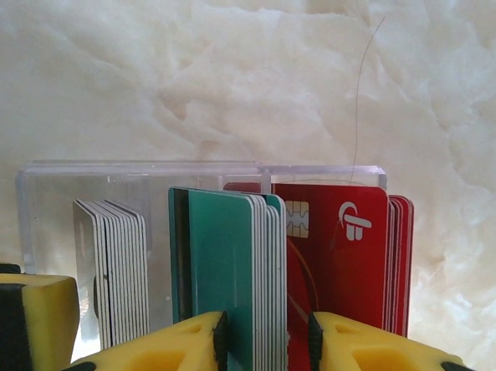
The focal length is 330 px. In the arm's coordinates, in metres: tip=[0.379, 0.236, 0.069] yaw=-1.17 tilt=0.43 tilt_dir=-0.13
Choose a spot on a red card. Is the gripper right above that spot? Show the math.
Red card: at (347, 251)
Spot straight below the gripper: (270, 328)
Error right in the picture ~ 0.021 m
Error up in the picture ~ 0.022 m
Picture right, in the arm's axes = (cos(yaw), sin(yaw)) = (cos(-1.17), sin(-1.17)) = (0.390, -0.921)
Picture up, in the arm's axes = (-sin(yaw), cos(yaw)) = (0.921, 0.390)
Move = error right * picture right + error up * picture up = 0.021 * (0.390, -0.921) + 0.022 * (0.921, 0.390) = (0.028, -0.011) m
New position = tip + move = (0.379, 0.236) + (0.028, -0.011) = (0.407, 0.225) m
Distance to move = sqrt(0.028**2 + (-0.011)**2) = 0.030 m
Lined up (within 0.02 m)? 0.030 >= 0.02, so no
